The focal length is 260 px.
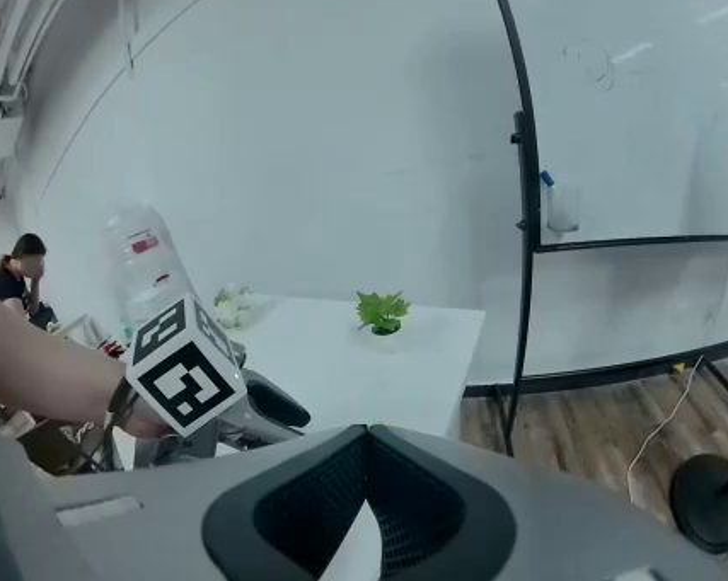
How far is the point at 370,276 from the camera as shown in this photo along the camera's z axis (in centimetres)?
101.5

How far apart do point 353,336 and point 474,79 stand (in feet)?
2.79

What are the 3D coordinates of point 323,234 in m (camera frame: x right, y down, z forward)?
(-0.160, -0.221, 0.997)

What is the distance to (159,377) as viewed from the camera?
5.72 inches

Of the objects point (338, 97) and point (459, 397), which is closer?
point (459, 397)

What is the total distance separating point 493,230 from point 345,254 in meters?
0.55

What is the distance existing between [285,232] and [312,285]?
0.25 meters

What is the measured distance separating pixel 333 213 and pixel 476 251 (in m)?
0.54

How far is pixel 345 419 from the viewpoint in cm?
32.0

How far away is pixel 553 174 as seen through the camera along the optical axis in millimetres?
466

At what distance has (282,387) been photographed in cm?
41.7

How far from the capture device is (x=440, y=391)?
32.7cm

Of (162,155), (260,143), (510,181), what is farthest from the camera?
(162,155)

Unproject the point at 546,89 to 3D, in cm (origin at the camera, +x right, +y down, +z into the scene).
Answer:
(38.1, -43.6, 39.9)

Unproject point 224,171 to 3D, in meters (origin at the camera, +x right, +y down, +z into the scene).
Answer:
(-0.604, -0.519, 0.998)

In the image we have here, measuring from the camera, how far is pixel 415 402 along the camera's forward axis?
32.0 cm

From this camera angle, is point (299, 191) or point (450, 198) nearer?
point (450, 198)

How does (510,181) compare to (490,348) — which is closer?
(510,181)

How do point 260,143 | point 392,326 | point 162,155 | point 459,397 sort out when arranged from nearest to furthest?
1. point 459,397
2. point 392,326
3. point 260,143
4. point 162,155

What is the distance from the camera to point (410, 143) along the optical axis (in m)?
0.78

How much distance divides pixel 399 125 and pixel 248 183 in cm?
64.4

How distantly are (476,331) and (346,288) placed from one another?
696 mm

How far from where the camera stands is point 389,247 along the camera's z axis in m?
0.95
